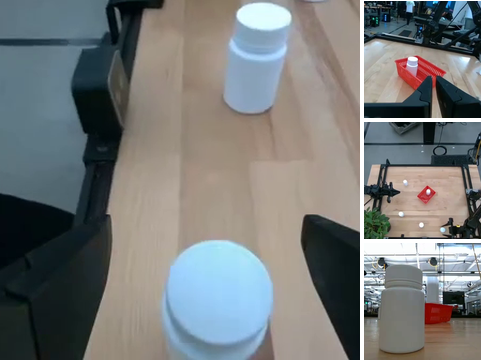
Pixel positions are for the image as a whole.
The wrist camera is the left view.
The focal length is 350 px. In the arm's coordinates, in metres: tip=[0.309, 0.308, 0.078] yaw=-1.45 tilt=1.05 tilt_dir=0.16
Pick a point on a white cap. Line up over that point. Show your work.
White cap: pixel (217, 303)
Where the gripper would land: (204, 258)
Gap right in the image: about 0.003 m
Gap up in the image: about -0.016 m
Image right, in the arm's axes = (cos(yaw), sin(yaw)) = (cos(-1.45), sin(-1.45)) = (0.121, -0.993)
Image up, in the arm's axes = (-sin(yaw), cos(yaw)) = (0.993, 0.121)
Move = gap right * image right + gap up * image up = 0.003 * (0.121, -0.993) + (-0.016) * (0.993, 0.121) = (-0.016, -0.005) m
Goal = tip + move = (0.309, 0.308) + (-0.016, -0.005) = (0.293, 0.303) m
Length of the move = sqrt((-0.016)^2 + (-0.005)^2) = 0.017 m
Lined up already (within 0.02 m)? 0.017 < 0.02, so yes
